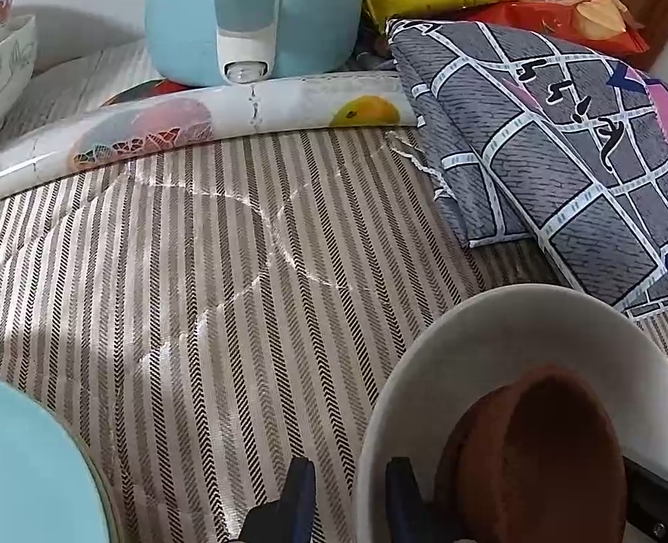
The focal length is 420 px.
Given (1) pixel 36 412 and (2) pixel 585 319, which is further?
(2) pixel 585 319

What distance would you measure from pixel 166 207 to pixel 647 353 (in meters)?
0.211

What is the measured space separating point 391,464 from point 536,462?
58mm

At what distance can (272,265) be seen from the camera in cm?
18.2

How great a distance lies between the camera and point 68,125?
0.194m

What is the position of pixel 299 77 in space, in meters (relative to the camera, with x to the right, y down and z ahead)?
(-0.020, -0.110, 0.220)

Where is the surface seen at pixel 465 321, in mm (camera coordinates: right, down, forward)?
(35, 12, 108)

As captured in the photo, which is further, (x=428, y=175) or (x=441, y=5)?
(x=441, y=5)

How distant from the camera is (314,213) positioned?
20.1 centimetres

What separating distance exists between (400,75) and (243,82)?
0.084 meters

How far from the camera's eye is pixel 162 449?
13.2 centimetres

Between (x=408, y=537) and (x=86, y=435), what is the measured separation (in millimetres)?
124

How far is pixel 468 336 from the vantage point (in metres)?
0.111

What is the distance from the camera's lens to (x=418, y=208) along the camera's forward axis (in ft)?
0.693

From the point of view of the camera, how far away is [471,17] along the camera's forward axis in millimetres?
273

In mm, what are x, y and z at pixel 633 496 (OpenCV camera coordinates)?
(99, 68, 98)

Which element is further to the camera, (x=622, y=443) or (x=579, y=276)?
(x=579, y=276)

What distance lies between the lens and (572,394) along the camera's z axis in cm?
10.9

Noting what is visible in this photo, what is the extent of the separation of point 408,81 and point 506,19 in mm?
138

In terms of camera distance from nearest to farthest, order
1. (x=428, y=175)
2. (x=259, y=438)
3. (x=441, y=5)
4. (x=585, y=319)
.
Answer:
(x=585, y=319)
(x=259, y=438)
(x=428, y=175)
(x=441, y=5)

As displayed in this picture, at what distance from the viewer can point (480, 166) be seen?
0.617ft

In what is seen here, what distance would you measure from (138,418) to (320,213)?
0.399 feet

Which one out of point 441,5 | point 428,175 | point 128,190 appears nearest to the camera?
point 128,190
